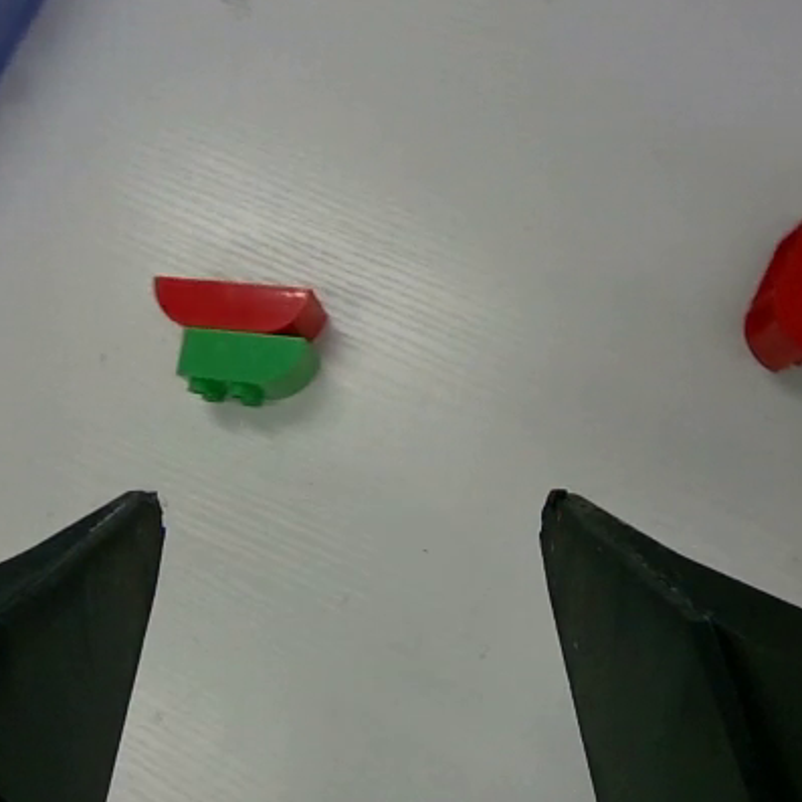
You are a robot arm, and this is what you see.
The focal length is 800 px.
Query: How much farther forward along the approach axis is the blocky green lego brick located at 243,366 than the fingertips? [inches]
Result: 4.7 inches.
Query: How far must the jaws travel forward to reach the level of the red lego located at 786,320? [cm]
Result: 11.4 centimetres.
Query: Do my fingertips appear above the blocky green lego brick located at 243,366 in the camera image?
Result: No.
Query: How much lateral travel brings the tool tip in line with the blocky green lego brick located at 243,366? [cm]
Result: 3.9 centimetres to the left.
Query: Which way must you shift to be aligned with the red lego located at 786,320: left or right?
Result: Right.
